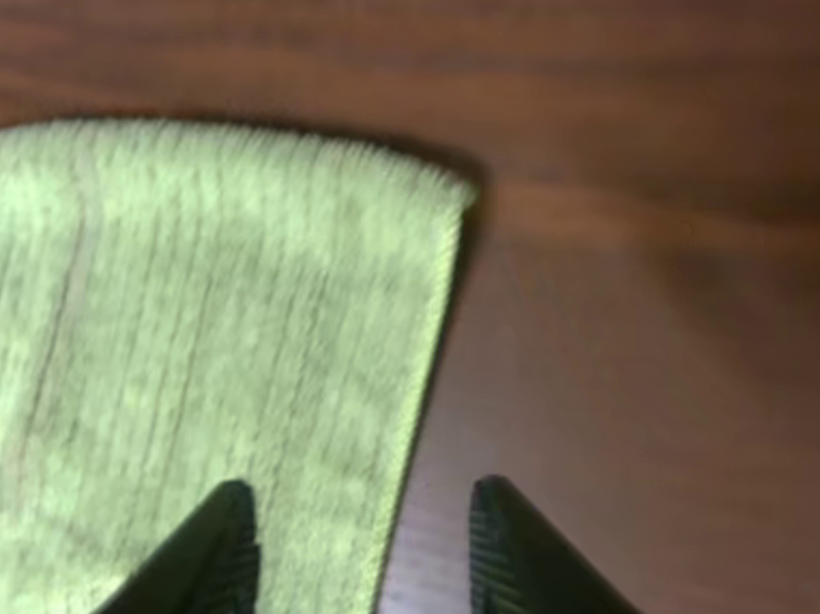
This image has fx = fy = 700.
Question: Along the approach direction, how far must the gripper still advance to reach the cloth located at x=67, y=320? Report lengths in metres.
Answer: 0.135

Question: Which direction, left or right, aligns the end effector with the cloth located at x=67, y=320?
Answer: left

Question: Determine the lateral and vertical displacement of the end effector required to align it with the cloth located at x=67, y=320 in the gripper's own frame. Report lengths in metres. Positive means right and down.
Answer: (-0.098, 0.040)

